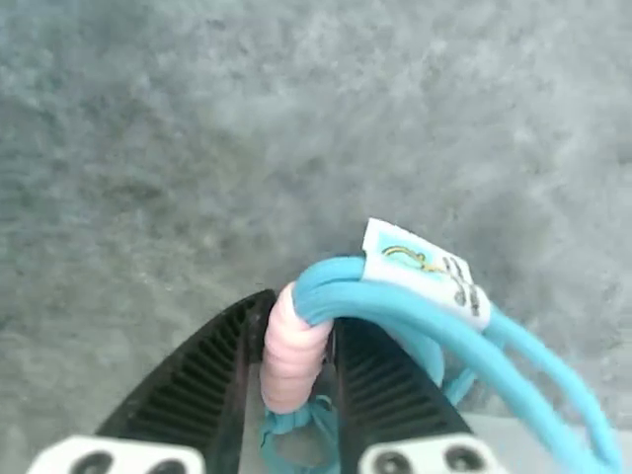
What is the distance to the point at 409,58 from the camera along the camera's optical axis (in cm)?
10.9

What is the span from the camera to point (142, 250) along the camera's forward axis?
11.0cm

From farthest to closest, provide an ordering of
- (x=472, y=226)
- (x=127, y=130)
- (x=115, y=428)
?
(x=472, y=226) > (x=127, y=130) > (x=115, y=428)

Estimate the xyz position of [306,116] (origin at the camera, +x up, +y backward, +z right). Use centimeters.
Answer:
(2.9, -10.8, -0.5)

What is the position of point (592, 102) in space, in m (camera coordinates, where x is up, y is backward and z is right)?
(0.037, -0.121, 0.072)

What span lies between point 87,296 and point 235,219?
0.041m

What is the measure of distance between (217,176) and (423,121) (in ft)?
0.175

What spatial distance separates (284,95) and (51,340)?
84mm

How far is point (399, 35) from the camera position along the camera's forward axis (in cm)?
10.7

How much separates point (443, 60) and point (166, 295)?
91 mm

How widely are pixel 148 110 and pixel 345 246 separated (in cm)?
5.8

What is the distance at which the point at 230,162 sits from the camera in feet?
0.354

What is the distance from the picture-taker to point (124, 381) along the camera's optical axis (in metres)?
0.118

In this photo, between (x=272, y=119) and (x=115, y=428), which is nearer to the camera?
(x=115, y=428)

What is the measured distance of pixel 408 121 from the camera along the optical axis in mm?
113

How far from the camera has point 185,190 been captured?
108 mm

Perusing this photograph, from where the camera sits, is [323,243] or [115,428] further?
[323,243]

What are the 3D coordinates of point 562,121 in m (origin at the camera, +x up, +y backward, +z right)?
(0.031, -0.121, 0.064)

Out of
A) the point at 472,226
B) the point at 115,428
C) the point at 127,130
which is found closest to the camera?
the point at 115,428

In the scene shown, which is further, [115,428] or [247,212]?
[247,212]

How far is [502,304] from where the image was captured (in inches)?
5.20

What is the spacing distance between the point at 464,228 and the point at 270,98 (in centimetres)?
6.3

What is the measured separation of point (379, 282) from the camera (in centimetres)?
10.0
